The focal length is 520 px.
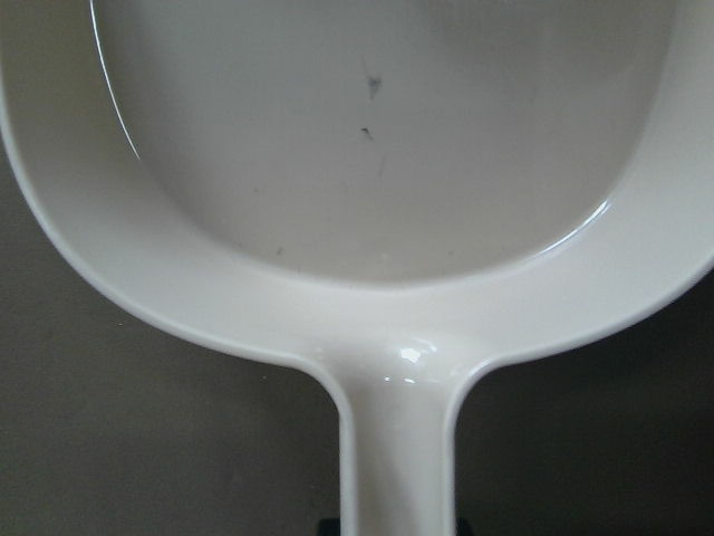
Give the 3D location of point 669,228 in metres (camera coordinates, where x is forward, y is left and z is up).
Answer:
(0.163, -0.099, 0.013)

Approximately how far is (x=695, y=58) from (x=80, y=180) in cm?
20.6

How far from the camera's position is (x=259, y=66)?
0.182m

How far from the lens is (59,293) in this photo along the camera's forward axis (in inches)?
7.72

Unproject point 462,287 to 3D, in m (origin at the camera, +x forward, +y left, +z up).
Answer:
(0.187, -0.038, -0.006)

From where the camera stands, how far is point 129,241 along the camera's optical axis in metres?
0.169

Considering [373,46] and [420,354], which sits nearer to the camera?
[420,354]

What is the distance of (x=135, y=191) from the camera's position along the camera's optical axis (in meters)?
0.181

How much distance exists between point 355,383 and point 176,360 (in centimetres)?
8.8

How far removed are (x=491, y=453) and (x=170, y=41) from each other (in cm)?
19.4

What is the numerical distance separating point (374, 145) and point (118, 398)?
138mm

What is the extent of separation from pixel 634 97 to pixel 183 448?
212 mm

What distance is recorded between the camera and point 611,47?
0.180 meters

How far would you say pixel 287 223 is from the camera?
18.9 cm

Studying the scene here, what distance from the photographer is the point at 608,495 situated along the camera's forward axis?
204 millimetres

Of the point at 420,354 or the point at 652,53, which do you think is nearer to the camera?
the point at 420,354

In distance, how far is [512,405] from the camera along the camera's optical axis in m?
0.201

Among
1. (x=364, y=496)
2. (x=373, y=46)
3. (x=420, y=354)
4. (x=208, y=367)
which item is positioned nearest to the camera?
(x=364, y=496)

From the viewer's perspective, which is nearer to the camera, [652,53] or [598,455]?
[652,53]

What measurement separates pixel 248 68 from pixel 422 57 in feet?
0.200

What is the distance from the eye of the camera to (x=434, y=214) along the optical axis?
18.9cm

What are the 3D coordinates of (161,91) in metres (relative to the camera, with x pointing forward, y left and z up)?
(0.185, 0.070, 0.064)

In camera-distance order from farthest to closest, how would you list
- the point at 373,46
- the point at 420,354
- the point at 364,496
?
the point at 373,46 > the point at 420,354 > the point at 364,496
